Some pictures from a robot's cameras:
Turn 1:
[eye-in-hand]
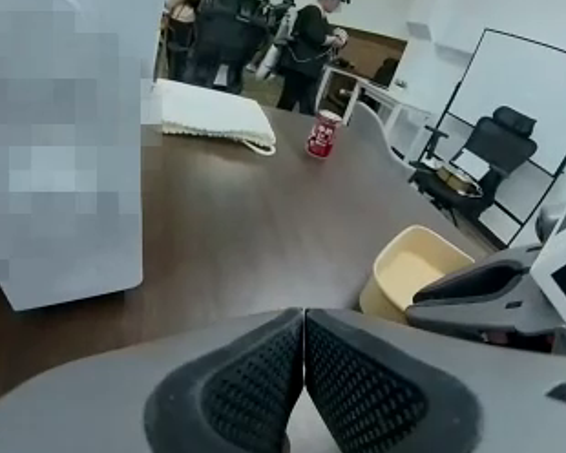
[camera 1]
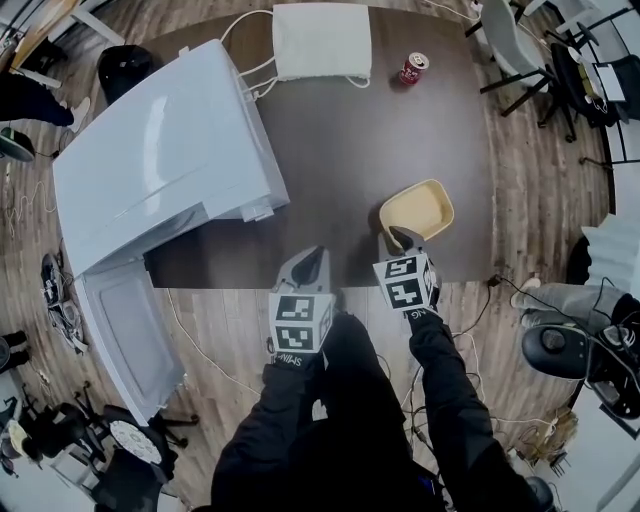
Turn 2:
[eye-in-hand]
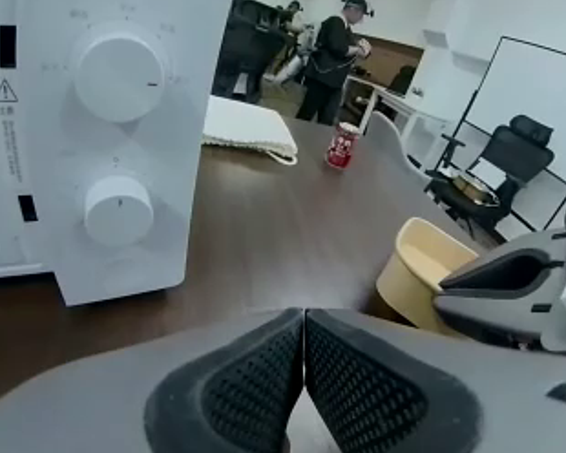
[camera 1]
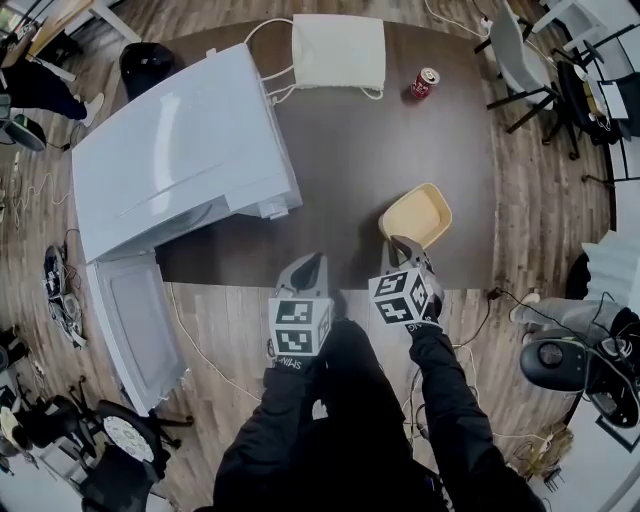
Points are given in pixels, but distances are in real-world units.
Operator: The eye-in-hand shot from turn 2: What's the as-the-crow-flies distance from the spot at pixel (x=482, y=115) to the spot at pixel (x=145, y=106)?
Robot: They're about 283.2 cm apart.
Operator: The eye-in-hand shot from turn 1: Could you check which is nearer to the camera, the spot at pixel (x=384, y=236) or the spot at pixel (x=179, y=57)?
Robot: The spot at pixel (x=384, y=236), I think.
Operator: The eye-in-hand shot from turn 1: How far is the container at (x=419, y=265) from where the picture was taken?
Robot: The camera is 34.1 cm from the container at (x=419, y=265).
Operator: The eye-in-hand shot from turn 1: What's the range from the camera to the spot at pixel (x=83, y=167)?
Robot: About 11.7 cm from the camera.
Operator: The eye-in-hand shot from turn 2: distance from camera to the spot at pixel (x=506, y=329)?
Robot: Its depth is about 13.2 cm.
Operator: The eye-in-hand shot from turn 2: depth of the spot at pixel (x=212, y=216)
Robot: Roughly 33.6 cm.
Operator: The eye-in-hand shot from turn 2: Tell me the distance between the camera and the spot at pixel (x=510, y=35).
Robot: Maybe 166.0 cm.
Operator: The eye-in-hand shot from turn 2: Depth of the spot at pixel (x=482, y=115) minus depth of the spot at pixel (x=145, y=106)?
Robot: Close to 190.3 cm.
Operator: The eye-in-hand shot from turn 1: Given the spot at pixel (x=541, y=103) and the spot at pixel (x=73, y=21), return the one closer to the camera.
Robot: That's the spot at pixel (x=73, y=21).
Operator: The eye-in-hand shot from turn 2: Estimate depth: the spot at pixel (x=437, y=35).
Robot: 231.4 cm from the camera.
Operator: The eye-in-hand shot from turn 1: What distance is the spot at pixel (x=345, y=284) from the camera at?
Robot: Somewhere near 29.3 cm.
